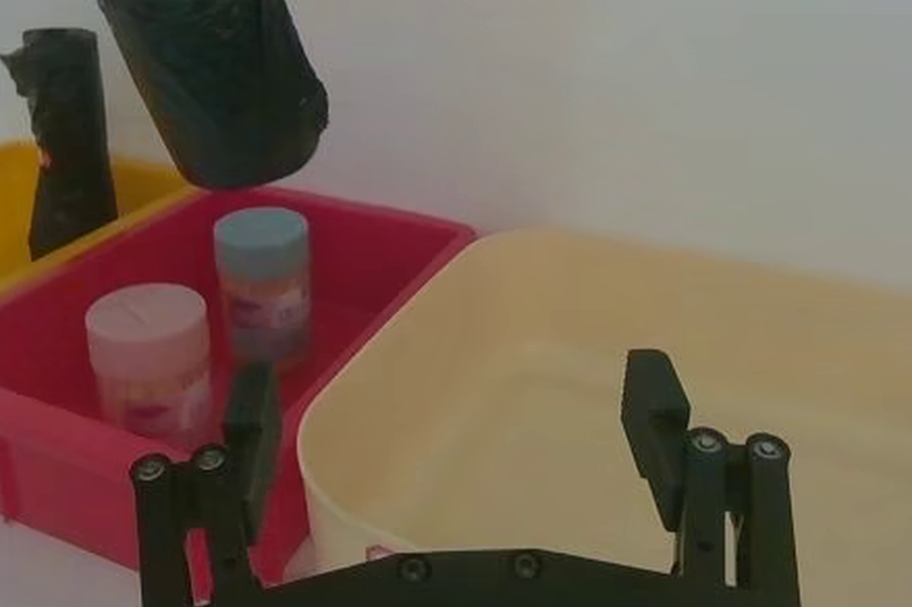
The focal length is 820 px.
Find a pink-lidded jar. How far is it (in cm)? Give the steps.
Pixel: (150, 354)
Opposite edges: (94, 369), (208, 363)
Span in pixels = √((208 − 94)² + (369 − 363)²) = 114 px
Actual span ≈ 4.5 cm
Distance = focal length × actual span ÷ span in pixels = 820 × 4.5 ÷ 114 = 32.4 cm
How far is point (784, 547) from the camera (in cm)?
13.1
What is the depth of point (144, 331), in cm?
32.9
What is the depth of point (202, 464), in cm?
14.7
